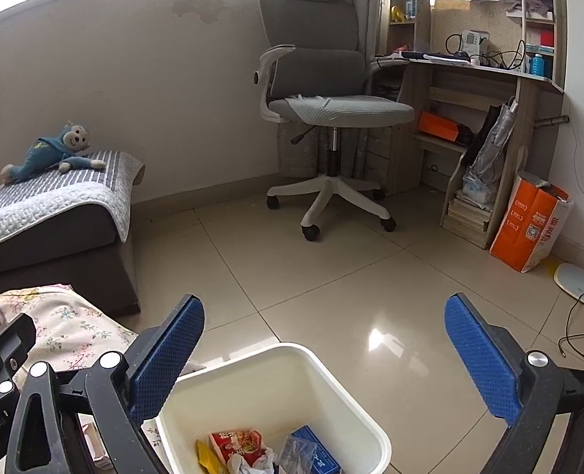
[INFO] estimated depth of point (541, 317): 65.3 centimetres
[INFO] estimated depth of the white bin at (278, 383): 39.1 centimetres
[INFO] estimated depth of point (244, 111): 126.8 centimetres
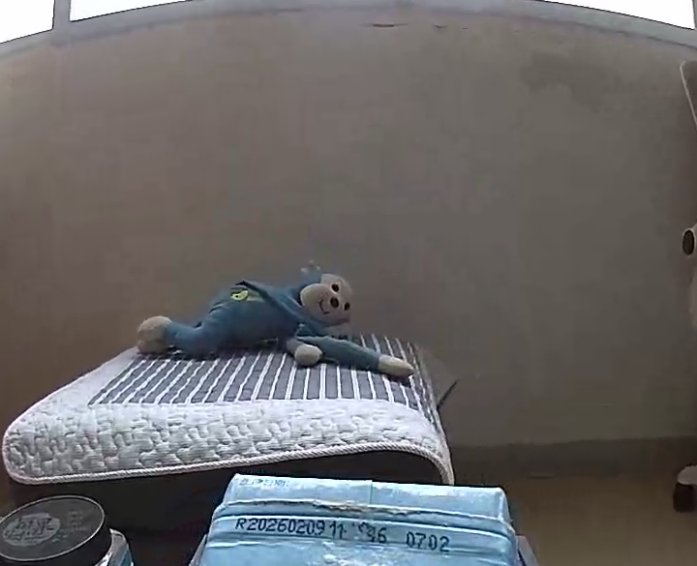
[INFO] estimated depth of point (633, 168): 121.0 centimetres
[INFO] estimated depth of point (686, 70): 110.2 centimetres
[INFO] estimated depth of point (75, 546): 33.8 centimetres
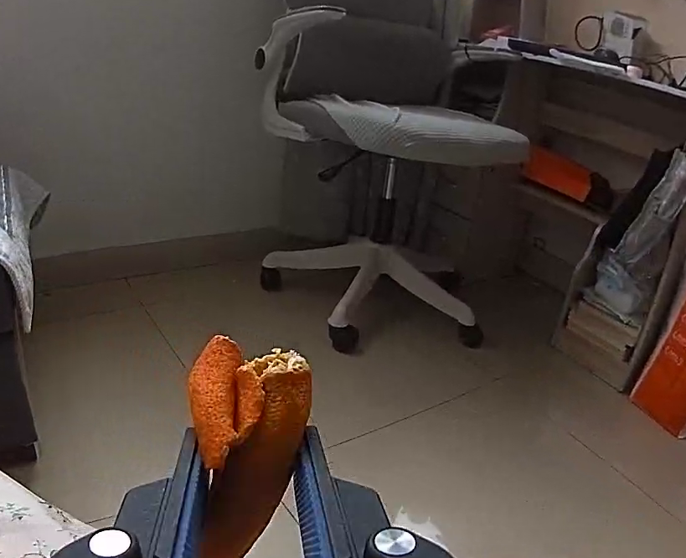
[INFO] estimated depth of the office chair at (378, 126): 89.2 centimetres
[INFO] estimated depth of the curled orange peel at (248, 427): 10.2 centimetres
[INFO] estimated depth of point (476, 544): 66.7 centimetres
